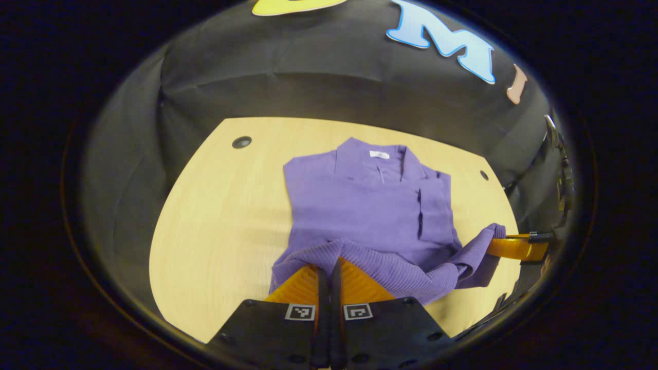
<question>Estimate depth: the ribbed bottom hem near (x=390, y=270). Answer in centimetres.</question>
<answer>about 12.9 centimetres</answer>
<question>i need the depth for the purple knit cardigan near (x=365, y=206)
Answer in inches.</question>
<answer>about 11.7 inches</answer>
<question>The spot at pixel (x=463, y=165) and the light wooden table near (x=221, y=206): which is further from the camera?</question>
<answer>the spot at pixel (x=463, y=165)</answer>
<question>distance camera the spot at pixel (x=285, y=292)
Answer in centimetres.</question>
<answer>about 8.5 centimetres</answer>
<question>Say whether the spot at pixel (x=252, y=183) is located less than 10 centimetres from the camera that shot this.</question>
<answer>no</answer>
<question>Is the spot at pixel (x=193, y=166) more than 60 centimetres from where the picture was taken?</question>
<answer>no</answer>
